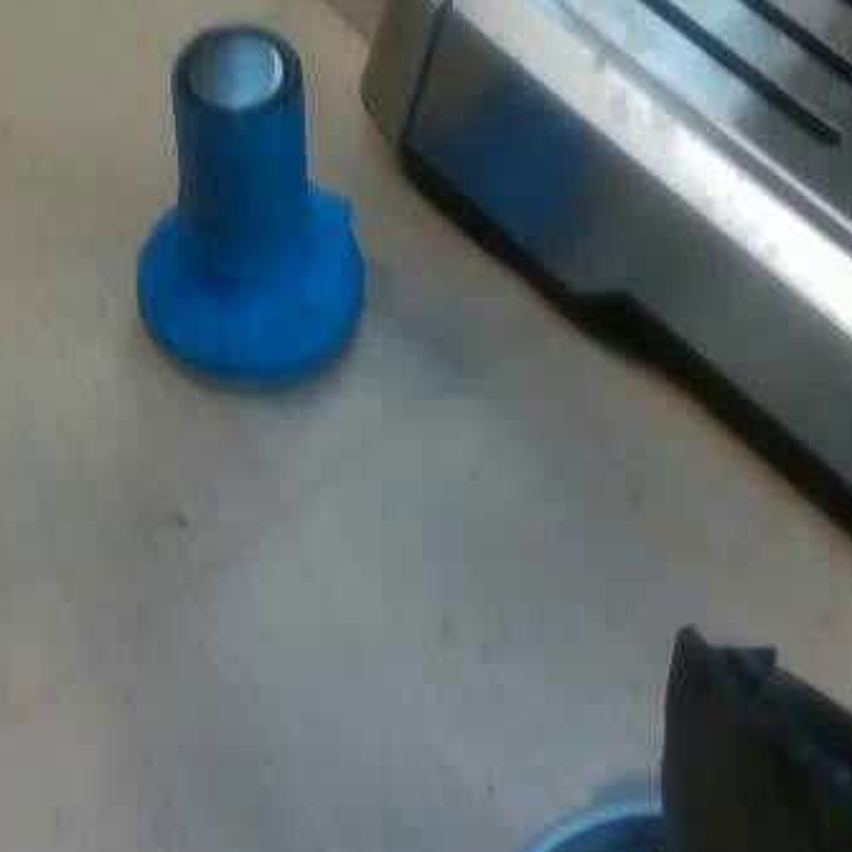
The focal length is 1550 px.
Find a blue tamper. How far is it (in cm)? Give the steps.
Pixel: (250, 268)
Edge pixels: (250, 29), (250, 382)
Span in pixels = 382 - 29 = 353 px
Actual span ~ 7.6 cm
Distance = focal length * actual span / span in pixels = 1550 * 7.6 / 353 = 33.4 cm
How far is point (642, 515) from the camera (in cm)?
32.2
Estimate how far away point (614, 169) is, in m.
0.308
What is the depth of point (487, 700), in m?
0.302
